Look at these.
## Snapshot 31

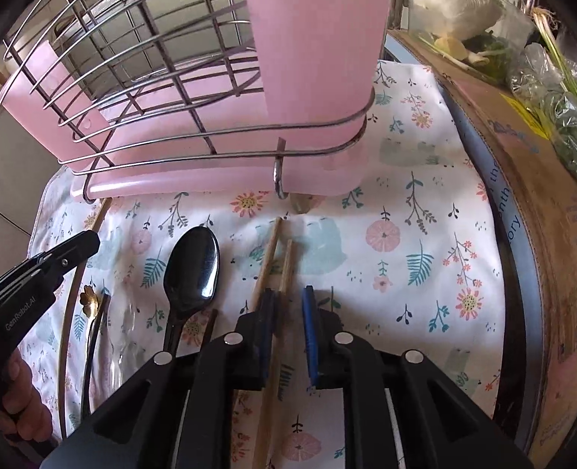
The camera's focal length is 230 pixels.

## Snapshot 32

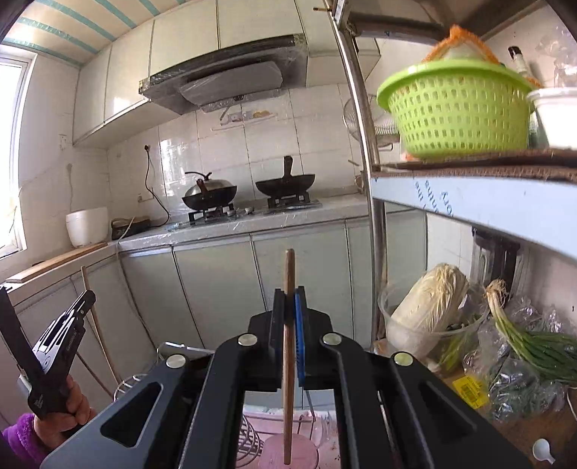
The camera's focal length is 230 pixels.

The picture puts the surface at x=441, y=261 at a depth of 79.5 cm.
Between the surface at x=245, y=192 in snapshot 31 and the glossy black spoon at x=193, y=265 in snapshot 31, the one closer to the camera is the glossy black spoon at x=193, y=265 in snapshot 31.
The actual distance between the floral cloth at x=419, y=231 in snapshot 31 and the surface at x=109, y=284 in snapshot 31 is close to 22.9 cm.
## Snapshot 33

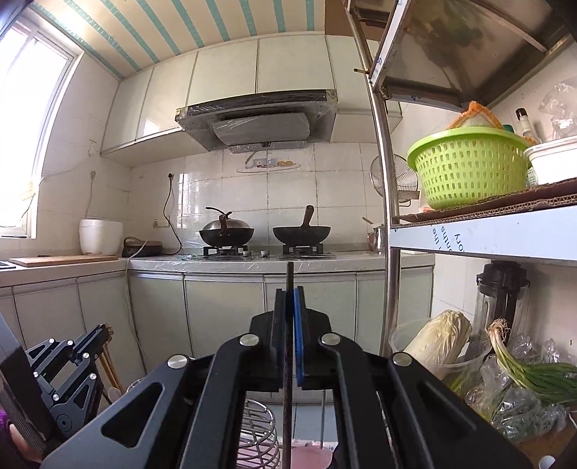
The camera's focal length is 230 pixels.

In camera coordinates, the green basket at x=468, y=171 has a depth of 19.4 cm.
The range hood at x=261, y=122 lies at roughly 123.2 cm from the camera.
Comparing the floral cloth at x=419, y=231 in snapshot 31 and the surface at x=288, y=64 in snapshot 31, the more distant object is the floral cloth at x=419, y=231 in snapshot 31.
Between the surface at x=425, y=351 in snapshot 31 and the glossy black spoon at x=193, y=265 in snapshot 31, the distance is 14.4 cm.
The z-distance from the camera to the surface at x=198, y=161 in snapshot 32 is 142.8 cm.
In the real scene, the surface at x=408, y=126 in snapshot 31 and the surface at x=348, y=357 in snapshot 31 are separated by 18.6 cm, point to point.
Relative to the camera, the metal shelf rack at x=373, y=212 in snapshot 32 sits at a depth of 44.7 cm.
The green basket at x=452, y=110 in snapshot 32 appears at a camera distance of 13.8 cm.
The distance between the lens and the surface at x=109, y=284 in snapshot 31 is 13.9 cm.
